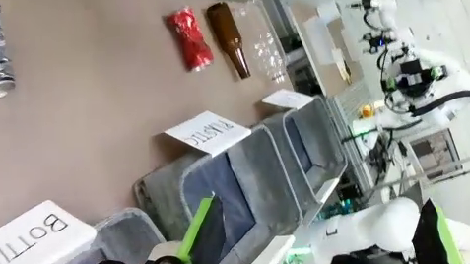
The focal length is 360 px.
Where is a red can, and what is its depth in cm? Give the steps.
Pixel: (197, 52)
Endpoints: (179, 44), (202, 34)
Size in pixels = √((202 − 179)² + (44 − 34)²) = 25 px
Actual size ≈ 4.9 cm
Depth = focal length × actual size ÷ size in pixels = 360 × 4.9 ÷ 25 = 70.6 cm
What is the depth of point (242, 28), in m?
0.899
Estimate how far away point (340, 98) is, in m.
1.890
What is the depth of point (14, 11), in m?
0.377
